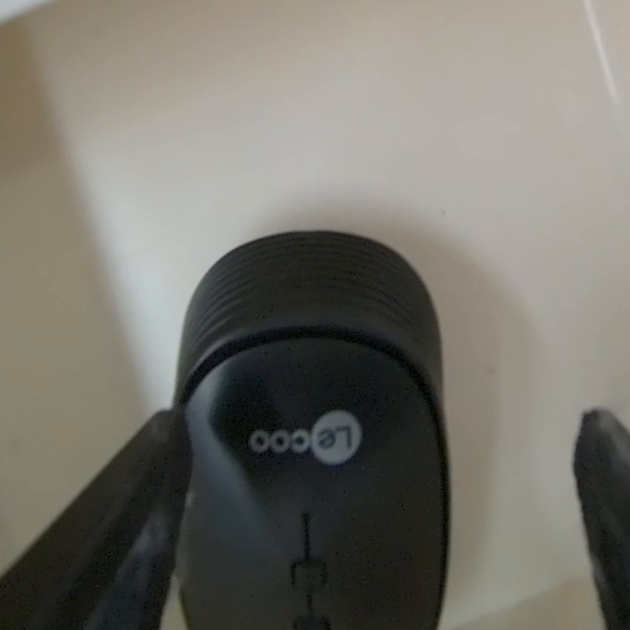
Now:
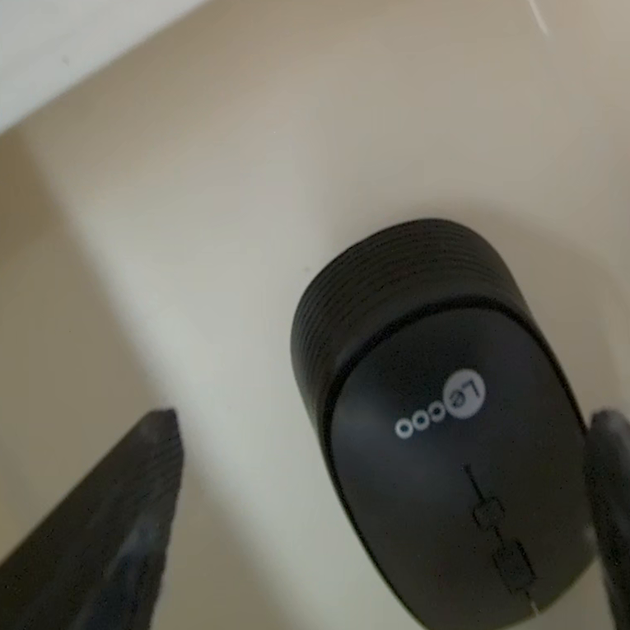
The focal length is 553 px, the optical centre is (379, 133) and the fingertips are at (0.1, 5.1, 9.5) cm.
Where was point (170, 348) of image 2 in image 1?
[144, 299]
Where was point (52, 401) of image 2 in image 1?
[13, 331]
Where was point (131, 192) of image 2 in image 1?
[129, 125]
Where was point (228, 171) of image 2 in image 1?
[234, 123]
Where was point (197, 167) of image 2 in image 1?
[203, 112]
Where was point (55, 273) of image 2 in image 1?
[40, 195]
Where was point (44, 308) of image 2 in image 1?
[22, 230]
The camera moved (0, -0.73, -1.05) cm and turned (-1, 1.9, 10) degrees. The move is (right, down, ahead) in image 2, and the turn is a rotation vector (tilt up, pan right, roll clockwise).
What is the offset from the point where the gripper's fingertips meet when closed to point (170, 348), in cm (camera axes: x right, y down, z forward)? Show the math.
In image 1: (144, 299)
Lens distortion: small, but non-square pixels can throw off triangulation
Estimated depth ≈ 14.2 cm
Right of the camera ≈ -5.4 cm
Down from the camera ≈ 5.2 cm
From the fingertips = (right, down, depth) − fingertips = (-5.4, 5.2, 14.2) − (0.1, 5.1, 9.5) = (-5.5, 0.1, 4.7) cm
Is that point where the fingertips would close? no
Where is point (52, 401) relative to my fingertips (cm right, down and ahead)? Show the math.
In image 1: (13, 331)
Lens distortion: small, but non-square pixels can throw off triangulation
Estimated depth ≈ 14.0 cm
Right of the camera ≈ -8.3 cm
Down from the camera ≈ 6.3 cm
From the fingertips = (right, down, depth) − fingertips = (-8.3, 6.3, 14.0) − (0.1, 5.1, 9.5) = (-8.4, 1.2, 4.5) cm
Is that point where the fingertips would close? no
